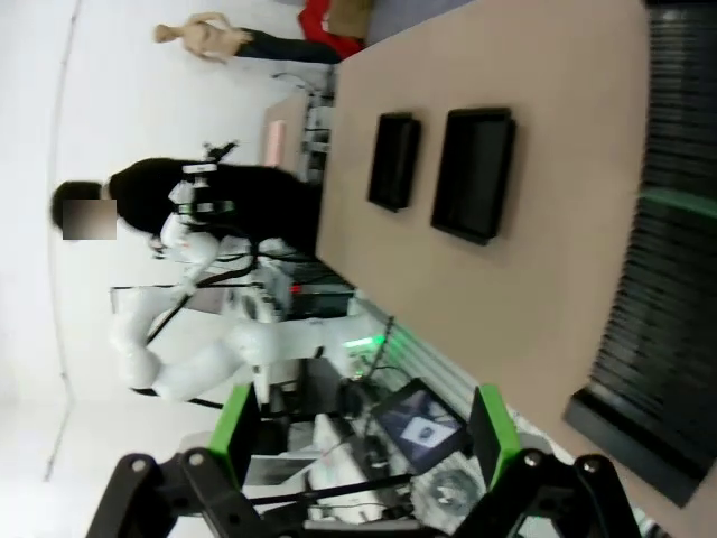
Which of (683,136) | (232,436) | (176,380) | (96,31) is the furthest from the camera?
(96,31)

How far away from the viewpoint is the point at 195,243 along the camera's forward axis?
1014 mm

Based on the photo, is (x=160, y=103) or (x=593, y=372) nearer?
(x=593, y=372)

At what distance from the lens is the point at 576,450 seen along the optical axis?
398mm

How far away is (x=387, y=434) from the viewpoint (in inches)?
32.96

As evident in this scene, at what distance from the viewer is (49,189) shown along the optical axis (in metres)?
2.567

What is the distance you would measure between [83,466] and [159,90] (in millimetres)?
3134

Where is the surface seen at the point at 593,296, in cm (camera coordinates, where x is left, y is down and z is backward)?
(-26.4, 2.0, -39.6)

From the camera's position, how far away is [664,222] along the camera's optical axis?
0.295 m

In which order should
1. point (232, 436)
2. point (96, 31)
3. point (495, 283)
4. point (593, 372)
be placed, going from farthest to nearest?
1. point (96, 31)
2. point (495, 283)
3. point (593, 372)
4. point (232, 436)

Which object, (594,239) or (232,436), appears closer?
(232,436)

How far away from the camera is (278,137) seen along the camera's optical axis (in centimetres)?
233.4

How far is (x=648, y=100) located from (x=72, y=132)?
3610 millimetres

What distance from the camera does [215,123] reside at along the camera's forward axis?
3.151m

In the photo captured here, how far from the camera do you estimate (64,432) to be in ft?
8.633

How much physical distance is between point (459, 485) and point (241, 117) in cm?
334.6

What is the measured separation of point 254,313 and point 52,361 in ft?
7.401

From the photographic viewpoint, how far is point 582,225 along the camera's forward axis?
0.409 meters

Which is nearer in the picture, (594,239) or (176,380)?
(594,239)

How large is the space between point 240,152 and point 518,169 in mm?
3236

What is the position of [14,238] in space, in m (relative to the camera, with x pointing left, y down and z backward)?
(2.906, -0.345, -2.477)

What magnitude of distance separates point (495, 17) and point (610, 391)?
0.548 m

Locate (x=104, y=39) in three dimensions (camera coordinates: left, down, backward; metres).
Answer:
(2.116, -2.001, -2.440)
